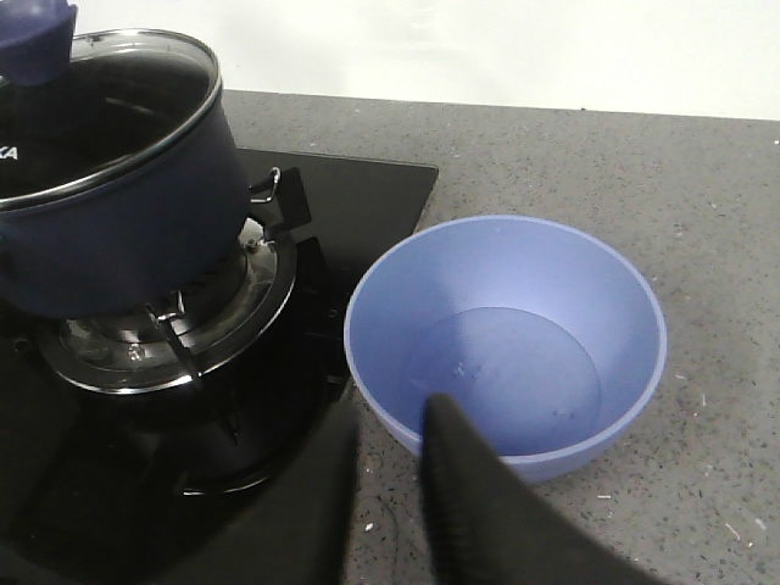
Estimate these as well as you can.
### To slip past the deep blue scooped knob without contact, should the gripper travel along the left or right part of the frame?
Right.

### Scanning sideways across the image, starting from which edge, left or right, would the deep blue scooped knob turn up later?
Right.

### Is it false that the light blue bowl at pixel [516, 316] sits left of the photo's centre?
Yes.

